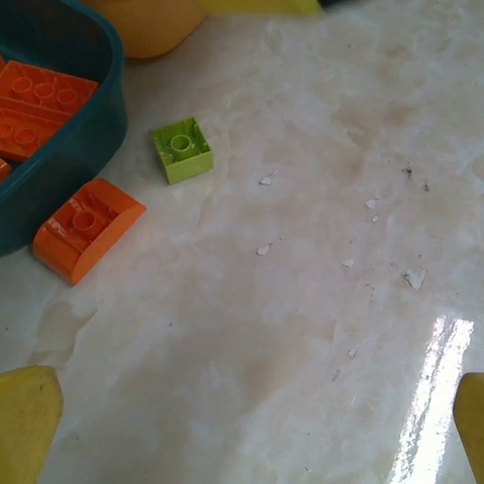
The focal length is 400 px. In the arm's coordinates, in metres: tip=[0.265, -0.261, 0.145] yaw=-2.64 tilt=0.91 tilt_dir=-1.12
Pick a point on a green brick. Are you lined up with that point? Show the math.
Green brick: at (182, 149)
Going straight down, the gripper lands at: (241, 416)
Gap right in the image: about -0.043 m
Gap up in the image: about 0.164 m
Image right, in the arm's axes = (cos(yaw), sin(yaw)) = (cos(-2.64), sin(-2.64)) = (-0.877, -0.481)
Image up, in the arm's axes = (-sin(yaw), cos(yaw)) = (0.481, -0.877)
Move = gap right * image right + gap up * image up = -0.043 * (-0.877, -0.481) + 0.164 * (0.481, -0.877) = (0.117, -0.123) m
Goal = tip + move = (0.265, -0.261) + (0.117, -0.123) = (0.382, -0.384) m
Distance to move = sqrt(0.117^2 + (-0.123)^2) = 0.170 m
Lined up (within 0.02 m)? 0.170 >= 0.02, so no
